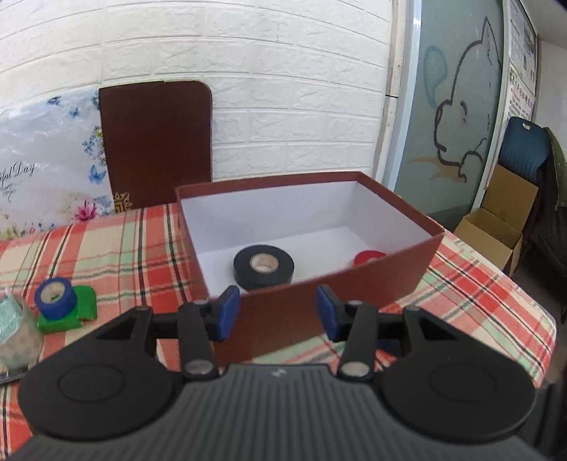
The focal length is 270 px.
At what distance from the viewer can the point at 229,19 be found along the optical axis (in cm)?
38.3

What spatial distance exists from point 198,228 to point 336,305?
26.4 centimetres

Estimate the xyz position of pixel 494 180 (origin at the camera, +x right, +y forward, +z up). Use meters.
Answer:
(1.210, 1.078, 0.269)

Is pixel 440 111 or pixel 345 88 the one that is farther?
pixel 440 111

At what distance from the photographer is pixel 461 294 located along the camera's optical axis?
31.4 centimetres

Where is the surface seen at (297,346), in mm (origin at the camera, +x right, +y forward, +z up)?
(22, 251, -121)

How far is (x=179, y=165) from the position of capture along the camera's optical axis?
1.543ft

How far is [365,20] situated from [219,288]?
27.24 inches

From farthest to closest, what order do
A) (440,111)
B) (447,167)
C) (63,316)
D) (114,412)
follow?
1. (447,167)
2. (440,111)
3. (63,316)
4. (114,412)

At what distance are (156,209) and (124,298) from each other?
0.704ft

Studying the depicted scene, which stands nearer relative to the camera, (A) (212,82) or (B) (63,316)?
(B) (63,316)

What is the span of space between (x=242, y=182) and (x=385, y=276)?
0.667 ft

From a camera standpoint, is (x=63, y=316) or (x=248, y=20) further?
(x=248, y=20)

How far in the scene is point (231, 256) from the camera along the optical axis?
36.2cm

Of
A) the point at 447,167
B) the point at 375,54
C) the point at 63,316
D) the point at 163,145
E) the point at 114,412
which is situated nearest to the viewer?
the point at 114,412

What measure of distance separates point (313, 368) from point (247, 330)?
149 mm

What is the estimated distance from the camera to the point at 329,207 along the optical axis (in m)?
0.415

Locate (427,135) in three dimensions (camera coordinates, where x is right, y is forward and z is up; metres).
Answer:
(0.513, 0.750, 0.318)

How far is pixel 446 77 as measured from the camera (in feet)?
2.177

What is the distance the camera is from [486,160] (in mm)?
1075

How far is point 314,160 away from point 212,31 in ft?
1.269

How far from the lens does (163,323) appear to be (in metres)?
0.087

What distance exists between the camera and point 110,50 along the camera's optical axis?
31.7cm
